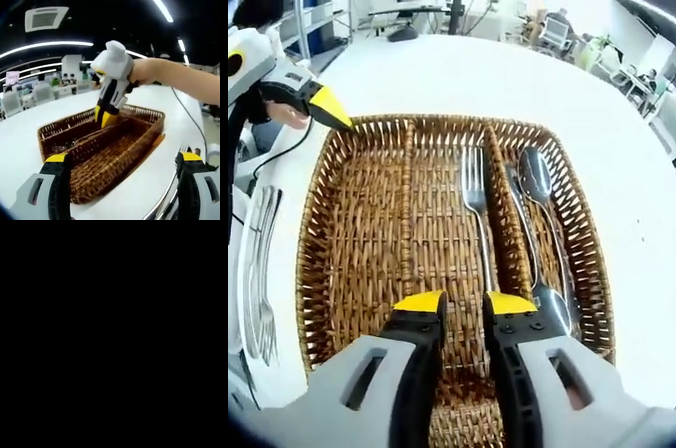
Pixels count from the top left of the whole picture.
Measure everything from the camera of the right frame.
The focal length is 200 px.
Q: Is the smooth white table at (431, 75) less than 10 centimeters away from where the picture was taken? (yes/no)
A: no
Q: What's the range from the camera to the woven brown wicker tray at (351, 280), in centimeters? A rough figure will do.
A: roughly 15 centimeters
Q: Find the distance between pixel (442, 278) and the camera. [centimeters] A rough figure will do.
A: roughly 16 centimeters
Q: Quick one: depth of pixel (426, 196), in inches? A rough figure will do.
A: roughly 7 inches
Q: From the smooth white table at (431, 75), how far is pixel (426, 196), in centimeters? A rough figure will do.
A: roughly 27 centimeters
